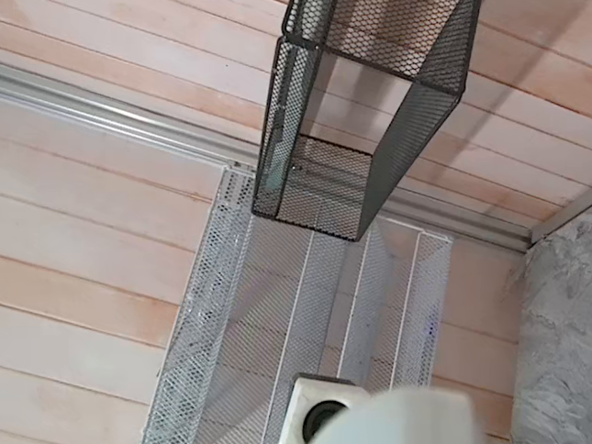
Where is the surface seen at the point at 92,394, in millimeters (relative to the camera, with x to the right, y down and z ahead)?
(-247, 201, 783)

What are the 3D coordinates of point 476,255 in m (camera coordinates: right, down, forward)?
(0.271, 0.048, 0.899)

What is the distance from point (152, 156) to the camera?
885 mm

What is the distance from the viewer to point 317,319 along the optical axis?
0.754 m

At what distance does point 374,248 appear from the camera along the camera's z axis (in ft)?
2.486

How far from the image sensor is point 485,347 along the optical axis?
858 millimetres

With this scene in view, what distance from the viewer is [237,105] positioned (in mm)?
812

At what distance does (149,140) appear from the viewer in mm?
882

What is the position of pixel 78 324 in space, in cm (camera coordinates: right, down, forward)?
(-27.2, 12.2, 80.8)

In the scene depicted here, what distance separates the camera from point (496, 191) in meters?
0.826

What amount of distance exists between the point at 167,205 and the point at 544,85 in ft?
1.675

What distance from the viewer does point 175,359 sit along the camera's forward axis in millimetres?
675

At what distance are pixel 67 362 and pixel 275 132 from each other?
17.21 inches

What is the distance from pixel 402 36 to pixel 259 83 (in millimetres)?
236

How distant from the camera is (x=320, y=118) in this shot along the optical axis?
0.782 m
